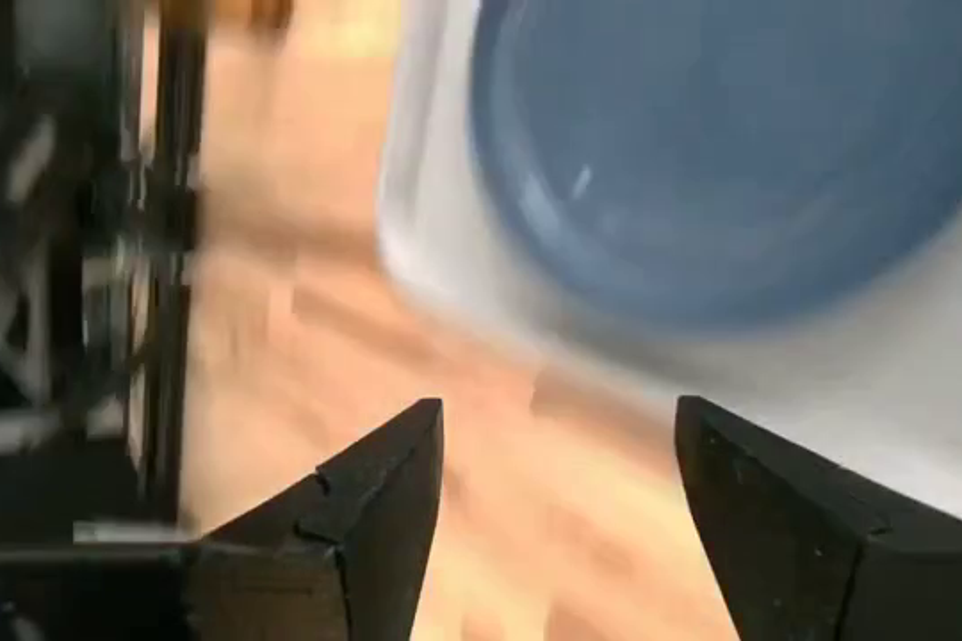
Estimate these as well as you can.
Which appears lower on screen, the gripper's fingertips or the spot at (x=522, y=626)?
the spot at (x=522, y=626)
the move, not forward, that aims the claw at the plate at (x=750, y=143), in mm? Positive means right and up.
97, 40
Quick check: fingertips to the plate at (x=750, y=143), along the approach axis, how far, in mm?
174
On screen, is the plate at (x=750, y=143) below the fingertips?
no
